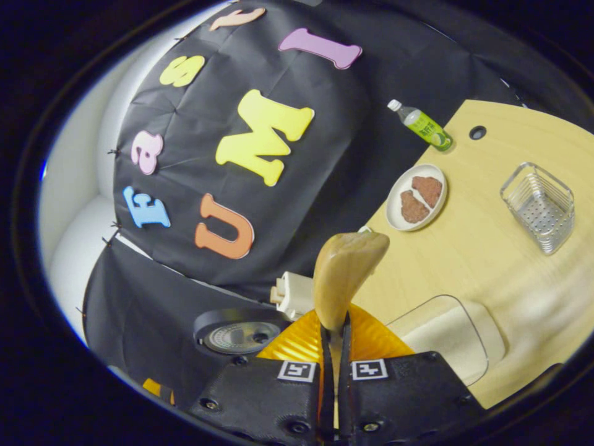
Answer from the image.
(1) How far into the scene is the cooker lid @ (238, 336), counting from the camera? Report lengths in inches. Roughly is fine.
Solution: 16 inches.
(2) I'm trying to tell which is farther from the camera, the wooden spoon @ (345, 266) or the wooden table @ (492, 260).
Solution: The wooden table.
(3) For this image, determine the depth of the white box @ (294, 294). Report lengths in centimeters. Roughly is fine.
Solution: 62 centimeters.
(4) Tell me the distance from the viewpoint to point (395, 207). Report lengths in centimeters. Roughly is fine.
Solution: 53 centimeters.
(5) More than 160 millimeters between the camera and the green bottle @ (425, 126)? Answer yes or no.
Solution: Yes.
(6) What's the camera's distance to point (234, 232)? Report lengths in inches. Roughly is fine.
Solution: 35 inches.
